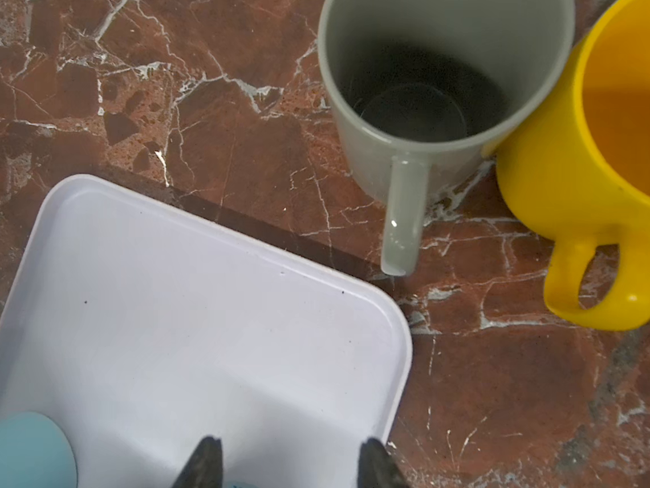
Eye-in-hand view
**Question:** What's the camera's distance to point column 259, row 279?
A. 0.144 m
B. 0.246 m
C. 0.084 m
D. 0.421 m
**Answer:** B

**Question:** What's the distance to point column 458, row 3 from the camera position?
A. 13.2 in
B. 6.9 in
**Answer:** B

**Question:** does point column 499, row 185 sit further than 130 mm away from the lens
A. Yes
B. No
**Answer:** A

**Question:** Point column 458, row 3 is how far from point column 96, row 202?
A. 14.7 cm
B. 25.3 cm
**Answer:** B

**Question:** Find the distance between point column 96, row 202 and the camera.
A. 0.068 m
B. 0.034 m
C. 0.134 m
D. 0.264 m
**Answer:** D

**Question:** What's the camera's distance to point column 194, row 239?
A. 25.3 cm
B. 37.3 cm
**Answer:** A

